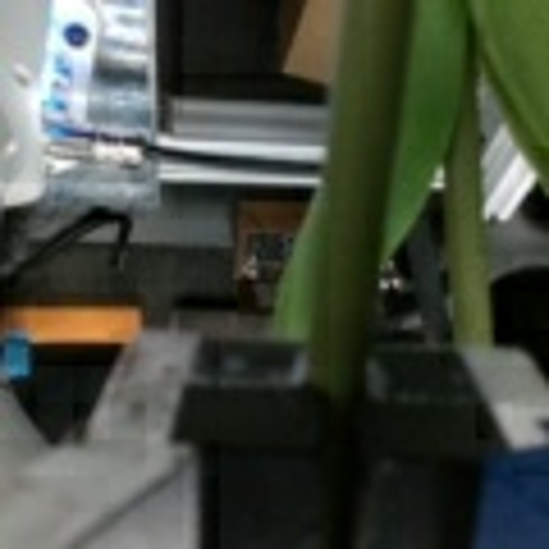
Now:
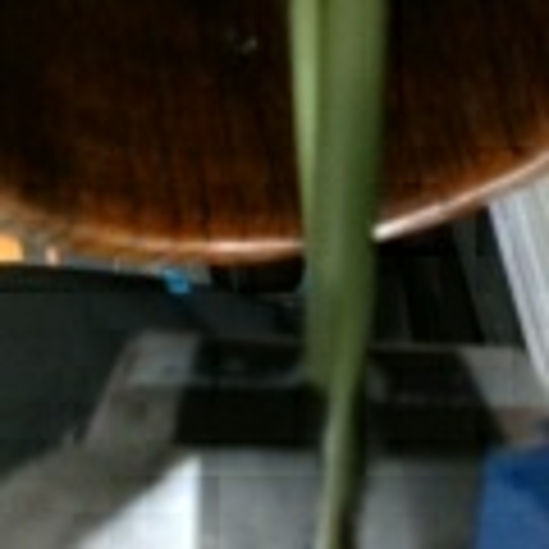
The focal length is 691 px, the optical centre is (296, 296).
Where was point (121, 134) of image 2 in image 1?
out of view
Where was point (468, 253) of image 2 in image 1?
out of view
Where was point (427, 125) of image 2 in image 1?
out of view
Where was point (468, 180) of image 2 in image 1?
out of view
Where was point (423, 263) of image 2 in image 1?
out of view
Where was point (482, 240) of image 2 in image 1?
out of view
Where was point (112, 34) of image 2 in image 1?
out of view
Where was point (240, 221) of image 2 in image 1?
out of view
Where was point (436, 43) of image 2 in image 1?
out of view
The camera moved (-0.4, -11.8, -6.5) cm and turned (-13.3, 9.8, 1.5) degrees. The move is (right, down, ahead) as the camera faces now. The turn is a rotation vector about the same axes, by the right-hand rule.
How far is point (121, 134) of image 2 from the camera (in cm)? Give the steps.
Match in image 1: out of view, so can't triangulate
Depth by eye ≈ 10.2 cm
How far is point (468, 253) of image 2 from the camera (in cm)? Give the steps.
Match in image 1: out of view, so can't triangulate
Depth by eye ≈ 104.8 cm
